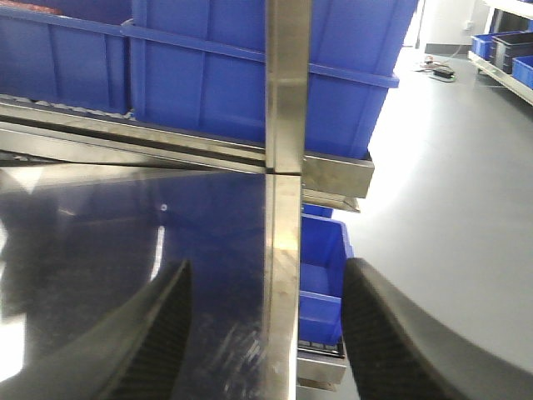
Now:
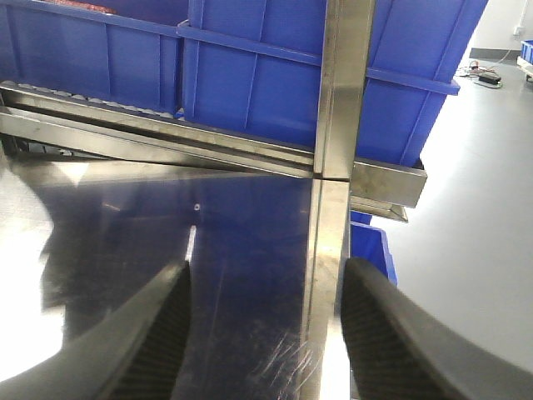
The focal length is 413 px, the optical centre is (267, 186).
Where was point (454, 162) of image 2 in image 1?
[411, 154]
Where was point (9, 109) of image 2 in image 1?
out of view
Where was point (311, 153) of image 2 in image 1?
[263, 149]
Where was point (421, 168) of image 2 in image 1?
[370, 160]
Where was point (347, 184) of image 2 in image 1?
[299, 178]
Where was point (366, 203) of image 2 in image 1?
[320, 196]
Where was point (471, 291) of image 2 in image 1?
[430, 276]
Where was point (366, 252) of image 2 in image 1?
[328, 244]
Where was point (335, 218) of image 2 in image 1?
[288, 212]
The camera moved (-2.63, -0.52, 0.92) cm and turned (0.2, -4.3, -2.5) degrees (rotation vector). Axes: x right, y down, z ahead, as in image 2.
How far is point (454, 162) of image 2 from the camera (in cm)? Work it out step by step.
Match in image 1: (411, 154)
Lens distortion: small
Without the rotation = (411, 154) rotated by (-0.2, 4.3, 2.5) degrees = (448, 162)
Shift in x = 448 - 454 = -6 px, too small to triangulate
Depth ≈ 245.4 cm
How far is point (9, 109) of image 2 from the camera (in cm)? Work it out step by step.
Match in image 1: out of view, so can't triangulate
Depth ≈ 73.8 cm
